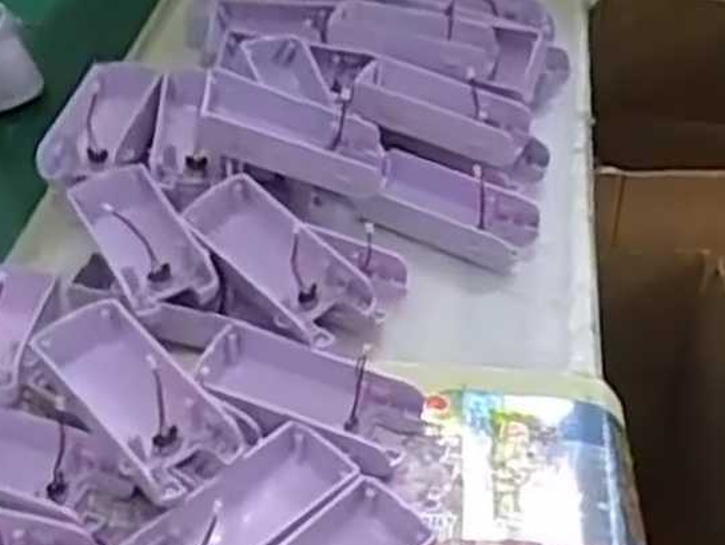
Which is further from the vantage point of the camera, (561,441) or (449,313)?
(449,313)

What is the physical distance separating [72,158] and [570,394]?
1.027ft

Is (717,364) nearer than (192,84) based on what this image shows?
No

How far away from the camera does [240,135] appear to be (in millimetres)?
548

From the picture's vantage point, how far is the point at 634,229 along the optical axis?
90.7 cm

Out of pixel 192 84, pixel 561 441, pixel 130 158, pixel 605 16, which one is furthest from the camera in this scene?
pixel 605 16

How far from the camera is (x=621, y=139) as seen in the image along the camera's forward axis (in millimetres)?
1200

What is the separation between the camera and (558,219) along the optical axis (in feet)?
1.945

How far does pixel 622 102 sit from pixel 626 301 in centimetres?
38.8

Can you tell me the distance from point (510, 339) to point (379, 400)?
0.315ft

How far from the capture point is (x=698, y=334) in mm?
831

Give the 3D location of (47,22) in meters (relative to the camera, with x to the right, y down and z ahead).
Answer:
(-0.348, -0.274, 1.172)

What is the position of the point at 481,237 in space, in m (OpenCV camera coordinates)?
(0.069, -0.020, 0.564)

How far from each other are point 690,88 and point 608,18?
0.172 metres

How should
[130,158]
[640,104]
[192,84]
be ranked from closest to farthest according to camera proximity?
[130,158], [192,84], [640,104]

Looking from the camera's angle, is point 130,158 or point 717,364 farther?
point 717,364

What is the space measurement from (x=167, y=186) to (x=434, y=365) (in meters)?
0.188

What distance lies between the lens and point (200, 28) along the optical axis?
2.453 feet

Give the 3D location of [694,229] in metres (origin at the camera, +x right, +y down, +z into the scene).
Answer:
(0.314, -0.041, 0.913)

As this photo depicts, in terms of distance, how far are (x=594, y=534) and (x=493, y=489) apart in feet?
0.169

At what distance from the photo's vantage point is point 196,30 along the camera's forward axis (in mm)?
752

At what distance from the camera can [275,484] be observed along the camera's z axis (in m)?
0.456

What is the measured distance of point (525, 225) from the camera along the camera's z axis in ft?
1.893
